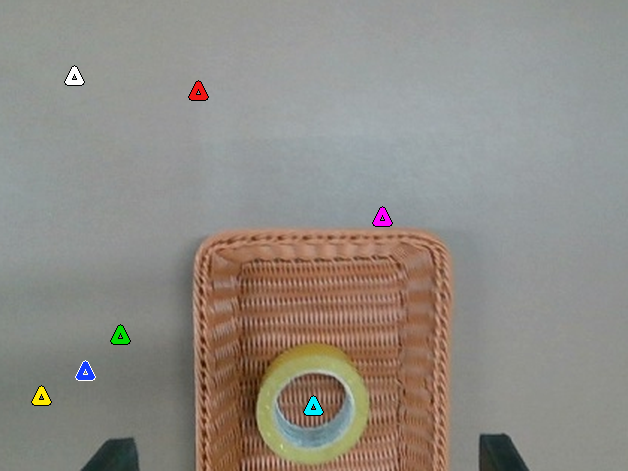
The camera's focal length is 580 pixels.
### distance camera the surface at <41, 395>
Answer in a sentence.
The estimated depth of the surface at <41, 395> from the camera is 60.5 cm.

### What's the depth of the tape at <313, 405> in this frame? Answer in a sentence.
The estimated depth of the tape at <313, 405> from the camera is 61.2 cm.

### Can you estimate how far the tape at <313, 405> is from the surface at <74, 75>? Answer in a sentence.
A straight line from the surface at <74, 75> to the tape at <313, 405> would be 41.5 cm long.

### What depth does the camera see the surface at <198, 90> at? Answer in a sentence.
The surface at <198, 90> sits 59.1 cm from the camera.

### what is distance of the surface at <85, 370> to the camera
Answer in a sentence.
The range from the camera to the surface at <85, 370> is 60.5 cm.

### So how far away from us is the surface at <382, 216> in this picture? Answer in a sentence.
The surface at <382, 216> has a depth from the camera of 60.5 cm.

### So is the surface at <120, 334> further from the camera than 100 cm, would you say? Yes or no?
No

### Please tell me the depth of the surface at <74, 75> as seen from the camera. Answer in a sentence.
The surface at <74, 75> has a depth from the camera of 58.6 cm.

